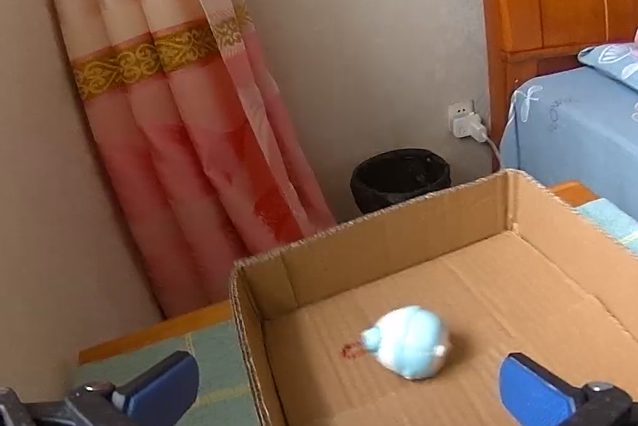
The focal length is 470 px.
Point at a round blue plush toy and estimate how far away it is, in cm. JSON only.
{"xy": [408, 338], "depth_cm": 28.2}
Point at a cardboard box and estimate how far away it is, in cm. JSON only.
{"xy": [516, 273], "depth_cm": 37.3}
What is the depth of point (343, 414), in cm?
28.9
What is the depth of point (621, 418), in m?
0.077
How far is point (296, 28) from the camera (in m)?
1.047
